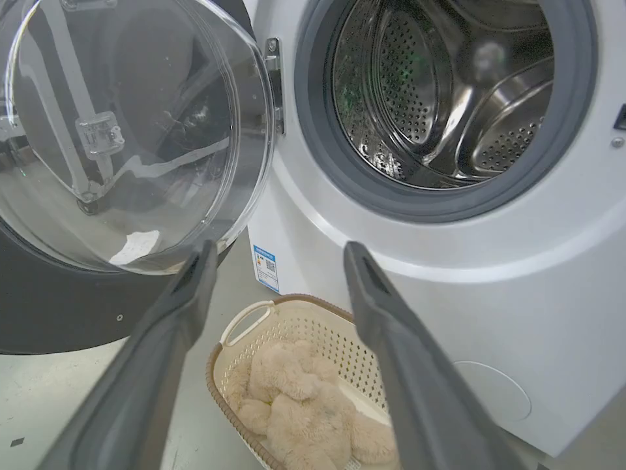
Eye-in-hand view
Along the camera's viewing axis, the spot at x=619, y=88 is 0.283 meters out.
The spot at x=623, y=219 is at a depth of 0.309 meters.
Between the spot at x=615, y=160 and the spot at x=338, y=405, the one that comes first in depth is the spot at x=615, y=160.
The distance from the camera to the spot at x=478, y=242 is 0.416 meters.
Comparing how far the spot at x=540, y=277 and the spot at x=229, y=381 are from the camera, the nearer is the spot at x=540, y=277.
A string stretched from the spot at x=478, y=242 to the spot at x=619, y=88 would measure 0.194 meters.
